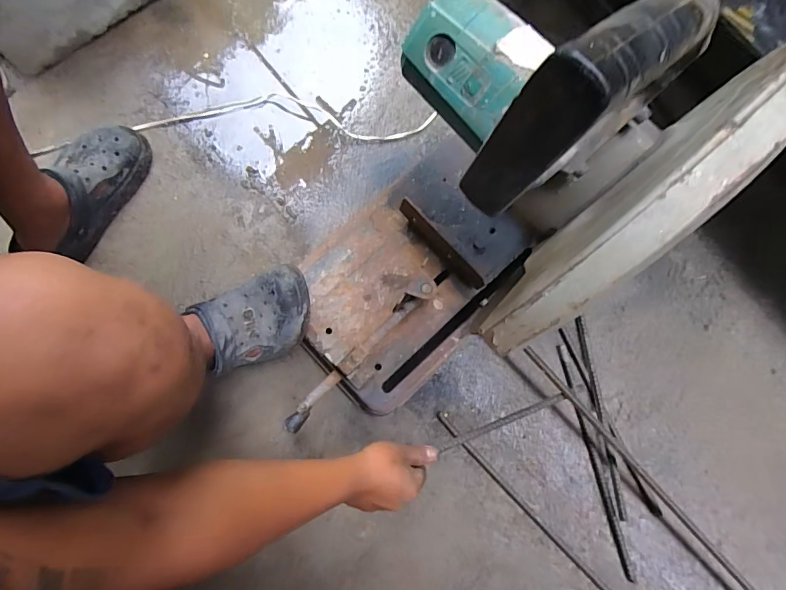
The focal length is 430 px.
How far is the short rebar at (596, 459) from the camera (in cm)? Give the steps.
Edges: (563, 343), (634, 582)
Real size ≈ 40.0 cm
Size in the image = √((634 − 563)² + (582 − 343)²) = 249 px
Distance = focal length × real size ÷ size in the image = 430 × 40.0 ÷ 249 = 69.1 cm
